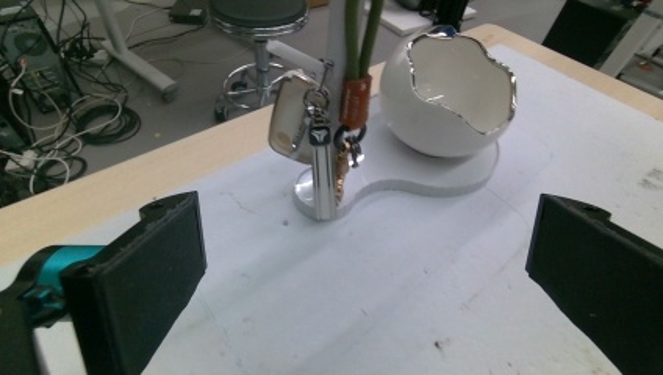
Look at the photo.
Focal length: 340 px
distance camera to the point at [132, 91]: 56.3 inches
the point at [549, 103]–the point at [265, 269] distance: 17.7 inches
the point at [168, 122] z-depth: 52.0 inches
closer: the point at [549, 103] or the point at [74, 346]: The point at [74, 346]
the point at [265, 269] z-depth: 10.8 inches
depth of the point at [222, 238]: 11.4 inches
